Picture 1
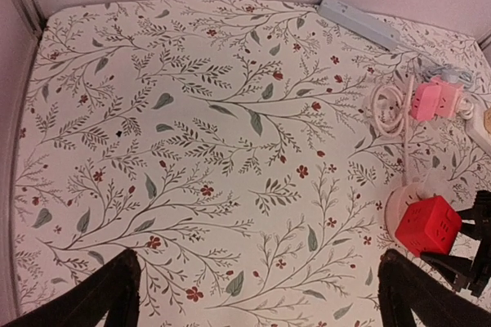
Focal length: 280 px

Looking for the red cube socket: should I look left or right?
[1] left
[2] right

2

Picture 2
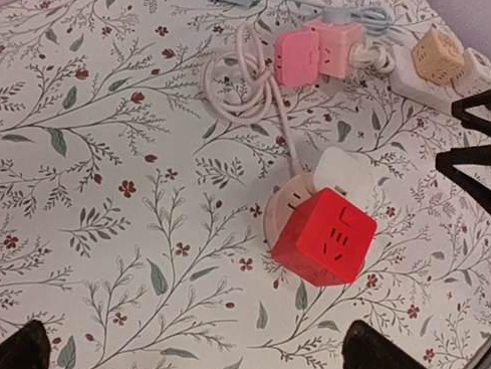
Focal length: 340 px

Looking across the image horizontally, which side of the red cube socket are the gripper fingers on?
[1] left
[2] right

1

